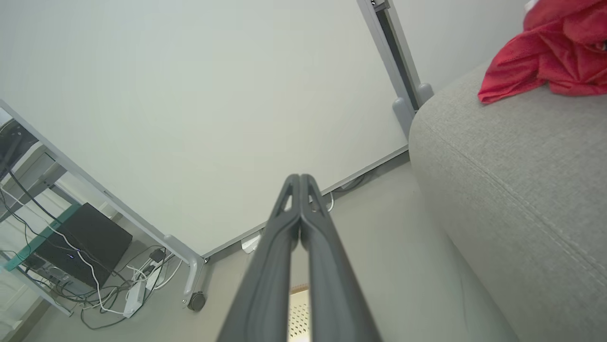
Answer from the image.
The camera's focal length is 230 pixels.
[request] Hey, which is nearer the camera, the point at column 189, row 307 or the point at column 462, row 330? Tell me briefly.
[reply] The point at column 462, row 330, I think.
[request] How much deeper does the point at column 264, row 200 sit in the image than the point at column 189, row 30? Tell me briefly.
[reply] It's 28.0 centimetres farther away.
[request] I want to know how far the point at column 174, row 245 is from the camera. Tell me briefly.
[reply] I'd estimate 91.4 centimetres.
[request] depth of the point at column 210, row 95
Tell me briefly.
[reply] 64.6 centimetres from the camera.
[request] At what distance from the camera does the point at column 206, row 153 appear? Tell me briefly.
[reply] Estimated at 73.5 centimetres.
[request] Estimate the real-world distance between the point at column 189, row 307 and the point at column 206, row 153. Tell me briefly.
[reply] The distance is about 57.3 centimetres.
